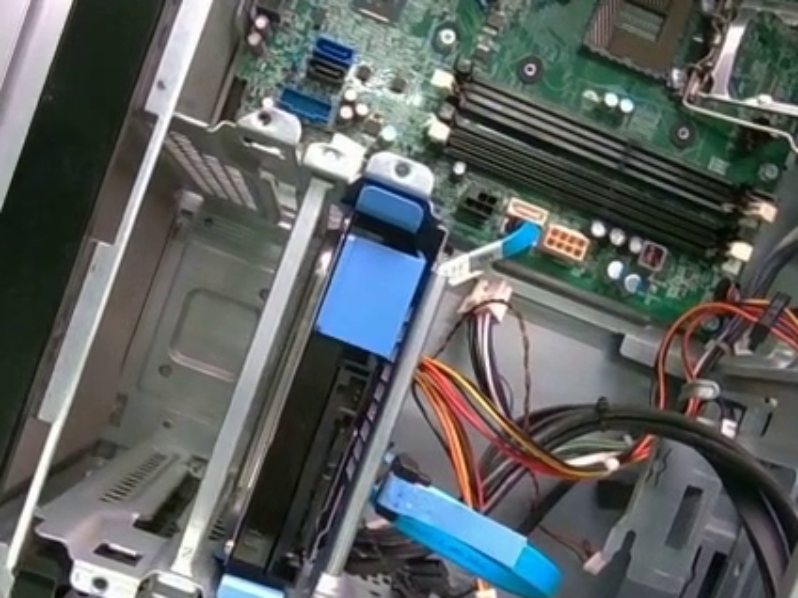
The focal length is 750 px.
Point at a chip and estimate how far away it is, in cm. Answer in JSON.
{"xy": [644, 14], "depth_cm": 33.1}
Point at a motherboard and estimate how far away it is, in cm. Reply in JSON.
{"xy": [509, 51], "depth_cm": 32.9}
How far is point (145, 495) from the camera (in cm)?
25.5
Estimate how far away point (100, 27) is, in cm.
16.5
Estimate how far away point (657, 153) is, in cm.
33.2
